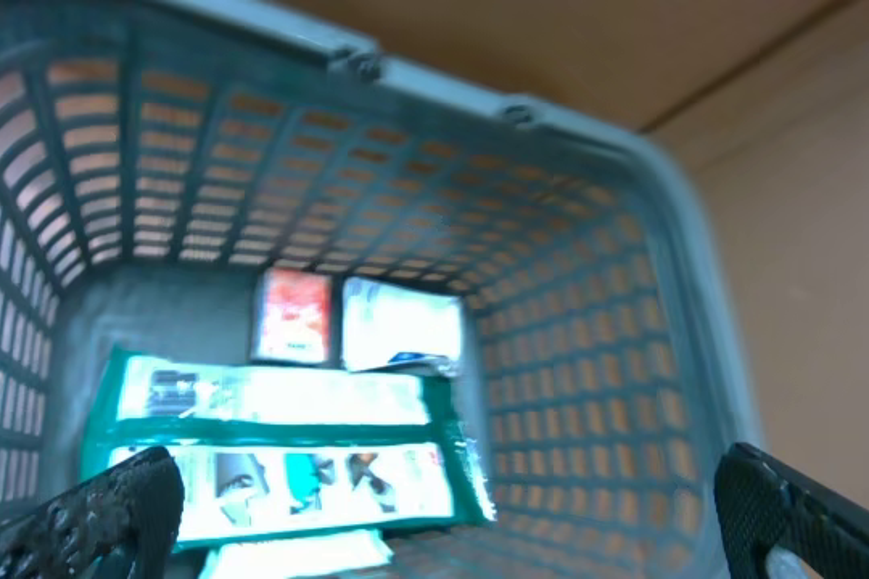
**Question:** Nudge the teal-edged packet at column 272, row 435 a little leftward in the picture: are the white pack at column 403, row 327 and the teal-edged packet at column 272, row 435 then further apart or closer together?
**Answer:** further apart

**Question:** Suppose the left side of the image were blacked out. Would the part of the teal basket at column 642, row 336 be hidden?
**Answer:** no

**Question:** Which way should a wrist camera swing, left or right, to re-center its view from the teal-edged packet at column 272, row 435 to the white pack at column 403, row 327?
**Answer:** right

